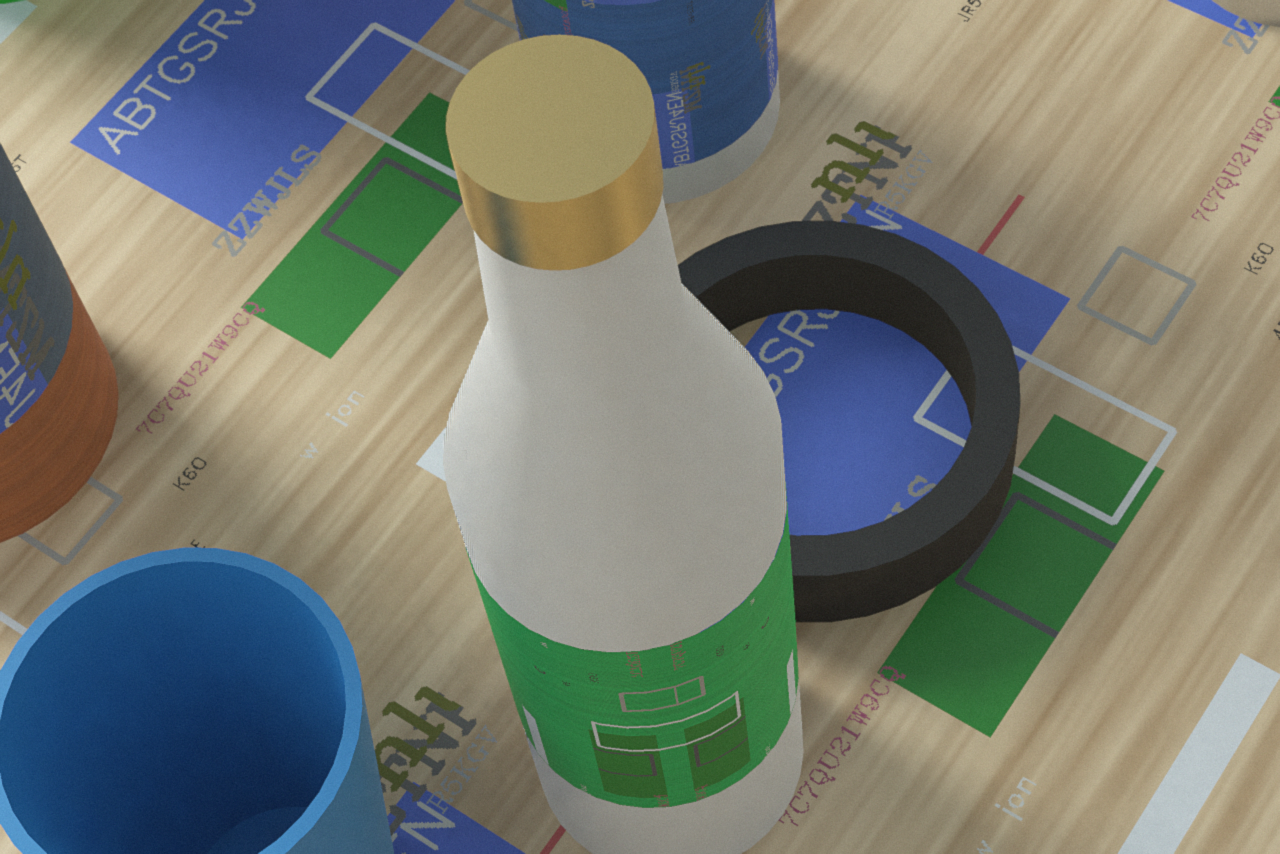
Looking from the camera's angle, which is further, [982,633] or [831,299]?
[831,299]

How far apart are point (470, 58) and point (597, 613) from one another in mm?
270

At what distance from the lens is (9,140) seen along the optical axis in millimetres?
649

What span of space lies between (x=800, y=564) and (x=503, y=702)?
76 millimetres

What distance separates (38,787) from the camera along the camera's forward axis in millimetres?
459

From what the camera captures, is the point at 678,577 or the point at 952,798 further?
the point at 952,798

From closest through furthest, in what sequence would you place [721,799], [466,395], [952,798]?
[466,395], [721,799], [952,798]

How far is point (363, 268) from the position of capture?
61.8 cm

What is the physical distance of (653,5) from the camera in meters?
0.553

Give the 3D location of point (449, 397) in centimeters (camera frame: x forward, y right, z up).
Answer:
(59.6, -4.7, 0.7)

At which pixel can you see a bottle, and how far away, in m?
(617, 473), 0.393 m

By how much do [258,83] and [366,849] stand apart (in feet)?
0.838

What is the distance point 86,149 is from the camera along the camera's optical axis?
0.645m

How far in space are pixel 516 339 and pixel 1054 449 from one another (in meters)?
0.232

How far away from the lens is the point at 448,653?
560 mm

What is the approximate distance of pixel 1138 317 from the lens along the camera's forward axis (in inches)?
23.25

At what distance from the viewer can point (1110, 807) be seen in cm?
52.8

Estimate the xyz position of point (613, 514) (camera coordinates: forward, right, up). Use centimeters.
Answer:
(39.8, -0.4, -1.4)
